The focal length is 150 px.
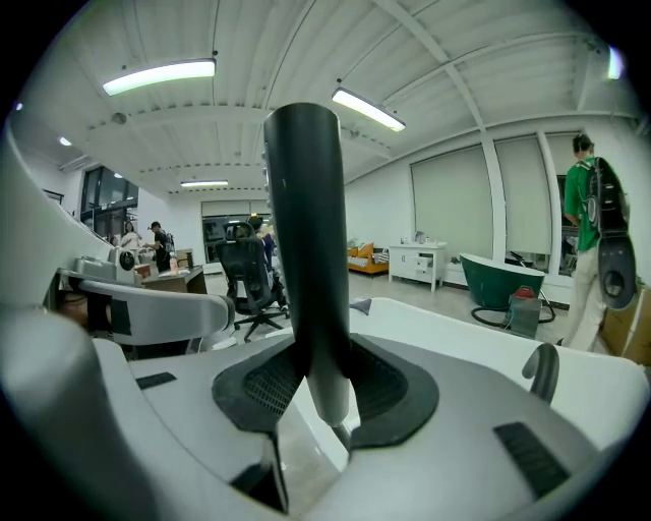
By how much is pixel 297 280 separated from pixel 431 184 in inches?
142.34

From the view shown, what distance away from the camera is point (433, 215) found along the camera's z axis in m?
2.667

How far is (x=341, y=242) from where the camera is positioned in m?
0.069

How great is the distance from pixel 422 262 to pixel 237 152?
13.701ft

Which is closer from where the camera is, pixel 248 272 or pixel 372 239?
pixel 248 272

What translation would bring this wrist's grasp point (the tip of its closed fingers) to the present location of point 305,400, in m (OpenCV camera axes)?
(-0.050, 0.325, 0.212)

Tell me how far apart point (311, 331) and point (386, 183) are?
13.601 feet

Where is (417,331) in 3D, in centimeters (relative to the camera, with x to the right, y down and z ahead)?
(46.7, 37.9, 68.4)

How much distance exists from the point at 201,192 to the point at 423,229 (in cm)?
656.7

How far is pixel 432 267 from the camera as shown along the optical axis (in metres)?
2.293

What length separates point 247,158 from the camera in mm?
2929

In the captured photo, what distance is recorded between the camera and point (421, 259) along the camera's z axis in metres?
2.280

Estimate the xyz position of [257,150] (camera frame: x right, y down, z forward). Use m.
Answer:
(-1.466, -2.285, 2.691)

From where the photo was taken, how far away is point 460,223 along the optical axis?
7.341ft

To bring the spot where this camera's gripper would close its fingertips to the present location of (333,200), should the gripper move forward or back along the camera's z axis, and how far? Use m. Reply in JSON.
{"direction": "back", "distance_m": 0.042}

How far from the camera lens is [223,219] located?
4.583 metres

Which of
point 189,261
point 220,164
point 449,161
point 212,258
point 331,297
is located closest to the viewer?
point 331,297

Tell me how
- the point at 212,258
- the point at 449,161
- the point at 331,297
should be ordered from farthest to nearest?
the point at 212,258 > the point at 449,161 > the point at 331,297

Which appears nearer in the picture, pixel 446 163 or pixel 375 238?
pixel 446 163

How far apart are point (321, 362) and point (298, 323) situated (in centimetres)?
2.7

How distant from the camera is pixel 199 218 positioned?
13.802 feet

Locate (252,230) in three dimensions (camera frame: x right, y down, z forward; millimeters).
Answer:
(-648, -241, 1249)

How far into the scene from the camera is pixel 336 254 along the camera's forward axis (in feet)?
0.220

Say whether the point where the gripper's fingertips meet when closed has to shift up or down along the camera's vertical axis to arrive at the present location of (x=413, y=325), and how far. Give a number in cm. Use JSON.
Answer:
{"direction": "down", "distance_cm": 30.3}

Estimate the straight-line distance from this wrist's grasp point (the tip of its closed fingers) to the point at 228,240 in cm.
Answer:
137.3

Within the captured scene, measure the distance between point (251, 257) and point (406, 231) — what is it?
10.393ft

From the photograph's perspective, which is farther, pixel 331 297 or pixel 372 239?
pixel 372 239
